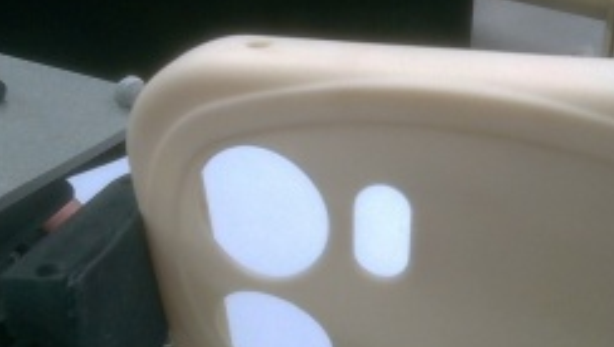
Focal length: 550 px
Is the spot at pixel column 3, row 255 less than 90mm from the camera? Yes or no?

No.

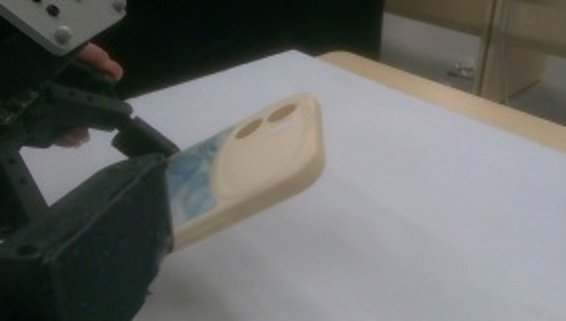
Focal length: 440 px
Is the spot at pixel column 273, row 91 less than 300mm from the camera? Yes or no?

No.

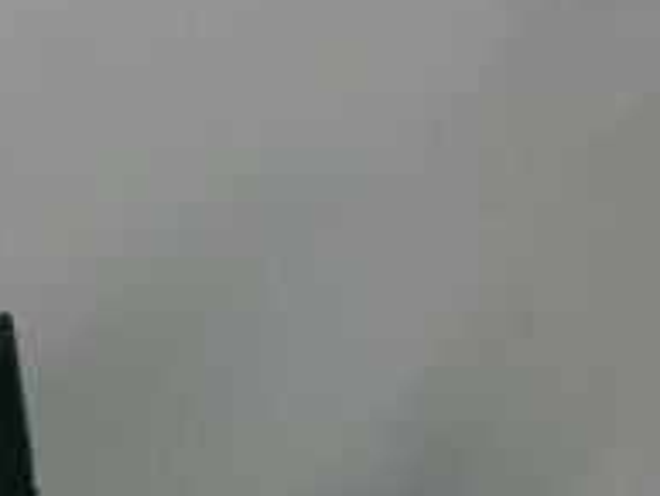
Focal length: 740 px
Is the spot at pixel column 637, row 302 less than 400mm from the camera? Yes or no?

Yes.

